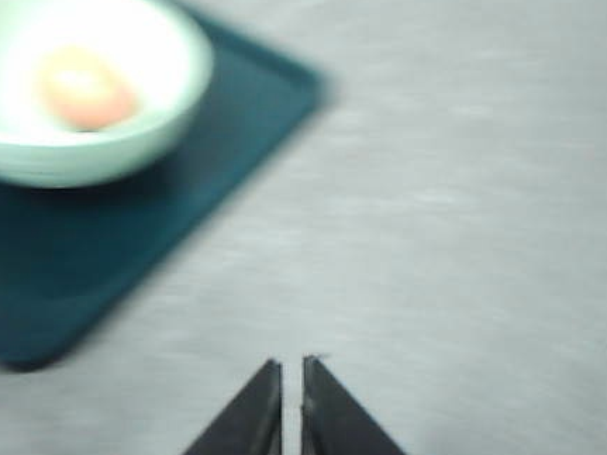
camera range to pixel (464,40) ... 50.5 centimetres
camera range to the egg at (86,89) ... 33.0 centimetres
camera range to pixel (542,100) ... 47.0 centimetres
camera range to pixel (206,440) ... 9.1 centimetres
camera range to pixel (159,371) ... 28.0 centimetres
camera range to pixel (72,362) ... 27.5 centimetres
